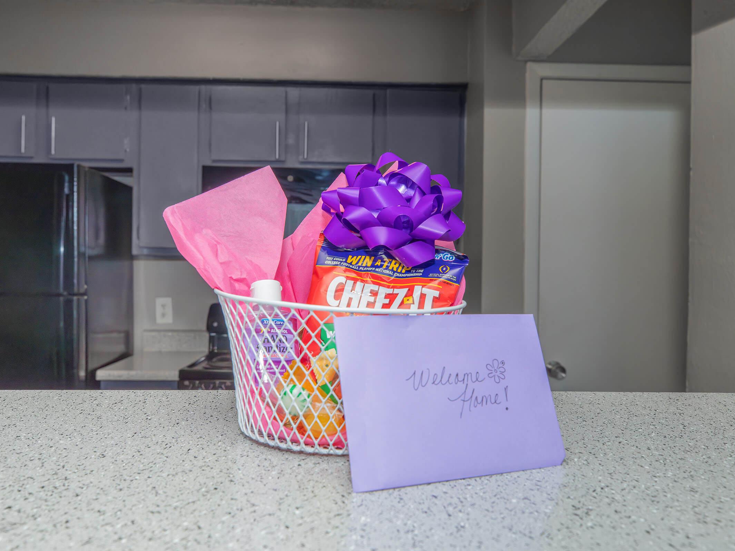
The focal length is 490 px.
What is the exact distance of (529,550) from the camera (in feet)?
0.86

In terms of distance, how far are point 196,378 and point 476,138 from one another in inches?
59.9

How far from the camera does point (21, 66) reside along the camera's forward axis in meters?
2.13

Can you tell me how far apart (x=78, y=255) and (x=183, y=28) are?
1124 mm

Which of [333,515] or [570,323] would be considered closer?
[333,515]

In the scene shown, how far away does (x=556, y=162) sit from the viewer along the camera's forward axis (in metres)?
2.05

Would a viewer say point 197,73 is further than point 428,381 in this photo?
Yes

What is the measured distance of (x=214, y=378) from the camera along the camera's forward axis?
1.84 m

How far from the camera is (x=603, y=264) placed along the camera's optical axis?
207 cm

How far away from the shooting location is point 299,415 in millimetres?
367

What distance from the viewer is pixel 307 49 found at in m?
2.21

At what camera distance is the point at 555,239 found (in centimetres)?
206

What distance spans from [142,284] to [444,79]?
1762 mm

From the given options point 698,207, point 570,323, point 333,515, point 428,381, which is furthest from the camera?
point 570,323

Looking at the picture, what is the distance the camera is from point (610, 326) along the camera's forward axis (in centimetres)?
207

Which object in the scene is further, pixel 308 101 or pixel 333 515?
pixel 308 101

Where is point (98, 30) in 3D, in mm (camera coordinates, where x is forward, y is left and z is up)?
(2156, 1206, 1097)

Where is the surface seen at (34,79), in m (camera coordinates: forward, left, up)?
(2.15, 1.49, 0.88)

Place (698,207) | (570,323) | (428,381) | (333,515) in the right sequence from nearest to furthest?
(333,515) → (428,381) → (698,207) → (570,323)

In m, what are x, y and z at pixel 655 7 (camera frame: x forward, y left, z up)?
(2.04, -1.19, 1.11)

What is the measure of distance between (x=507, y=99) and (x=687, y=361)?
1325 millimetres

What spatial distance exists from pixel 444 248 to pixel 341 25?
2123mm

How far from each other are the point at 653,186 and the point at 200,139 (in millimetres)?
1992
